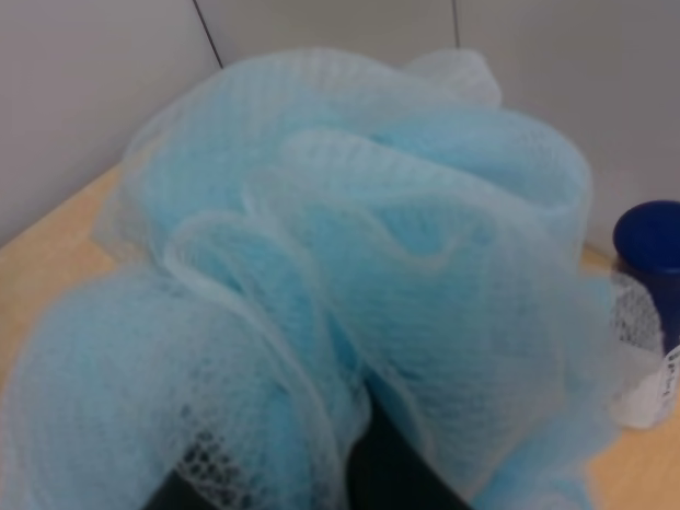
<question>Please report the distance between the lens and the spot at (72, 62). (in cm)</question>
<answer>68.8</answer>
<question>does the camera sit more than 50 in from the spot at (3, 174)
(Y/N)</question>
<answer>N</answer>
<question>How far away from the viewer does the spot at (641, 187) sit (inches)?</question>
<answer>19.5</answer>
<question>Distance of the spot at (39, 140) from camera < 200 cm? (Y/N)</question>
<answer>Y</answer>
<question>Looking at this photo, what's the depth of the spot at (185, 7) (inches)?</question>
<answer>30.1</answer>
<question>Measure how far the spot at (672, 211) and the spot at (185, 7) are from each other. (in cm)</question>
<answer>59.5</answer>
